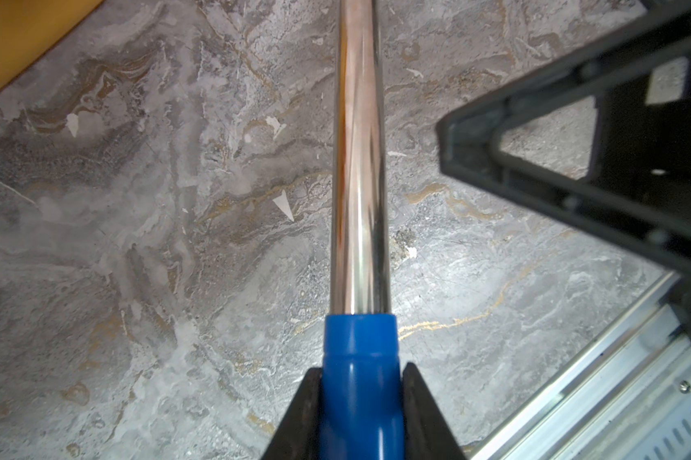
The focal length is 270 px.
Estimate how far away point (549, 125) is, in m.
0.206
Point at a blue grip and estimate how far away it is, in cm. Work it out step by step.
Pixel: (361, 426)
Opposite edges: (322, 387), (400, 387)
Span in pixels = 400 - 322 = 78 px
Actual span ~ 2.1 cm
Depth = focal length * actual span / span in pixels = 270 * 2.1 / 78 = 7.3 cm
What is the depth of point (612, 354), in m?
0.222
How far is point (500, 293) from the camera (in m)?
0.205
